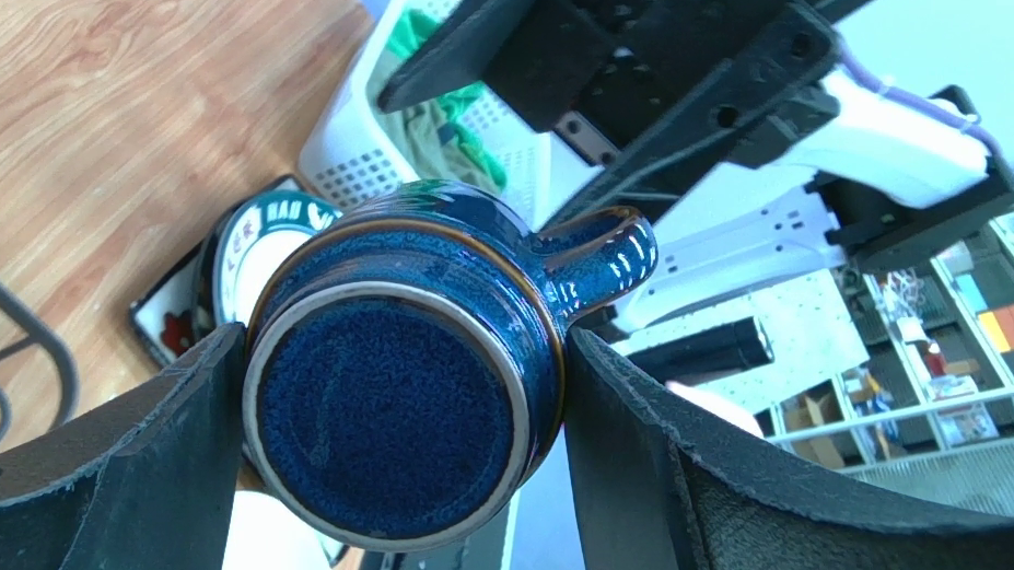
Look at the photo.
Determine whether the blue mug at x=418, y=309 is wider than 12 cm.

nope

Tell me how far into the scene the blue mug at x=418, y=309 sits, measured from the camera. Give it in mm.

It's roughly 113 mm from the lens.

